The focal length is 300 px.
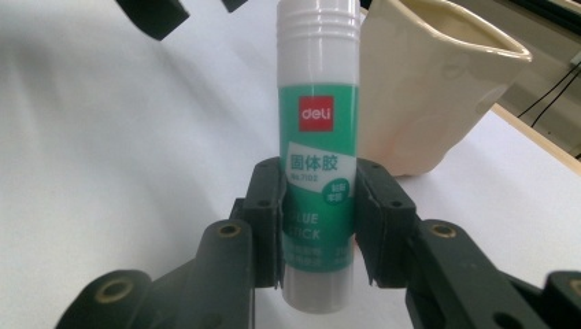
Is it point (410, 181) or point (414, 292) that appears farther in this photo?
point (410, 181)

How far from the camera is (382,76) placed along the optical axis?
17.6 cm

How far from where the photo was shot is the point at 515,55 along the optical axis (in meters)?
0.16

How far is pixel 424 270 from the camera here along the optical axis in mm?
61

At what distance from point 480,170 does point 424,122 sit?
0.13 meters

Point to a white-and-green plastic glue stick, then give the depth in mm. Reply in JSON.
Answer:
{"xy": [317, 137], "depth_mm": 83}

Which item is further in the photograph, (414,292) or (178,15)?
(178,15)

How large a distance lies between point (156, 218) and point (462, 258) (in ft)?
0.48

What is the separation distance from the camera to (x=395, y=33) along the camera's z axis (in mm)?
164

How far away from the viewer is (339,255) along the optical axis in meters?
0.09

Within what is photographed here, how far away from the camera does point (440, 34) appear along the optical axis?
0.14 m

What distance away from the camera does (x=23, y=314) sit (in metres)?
0.12

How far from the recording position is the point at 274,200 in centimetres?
7.3

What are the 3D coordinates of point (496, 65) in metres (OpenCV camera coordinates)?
(0.111, -0.053, 0.159)

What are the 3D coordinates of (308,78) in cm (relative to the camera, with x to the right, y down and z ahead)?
(0.5, -2.3, 8.1)

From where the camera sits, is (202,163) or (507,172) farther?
(507,172)

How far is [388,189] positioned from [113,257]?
0.427ft

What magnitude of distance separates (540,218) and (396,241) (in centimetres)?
25.6
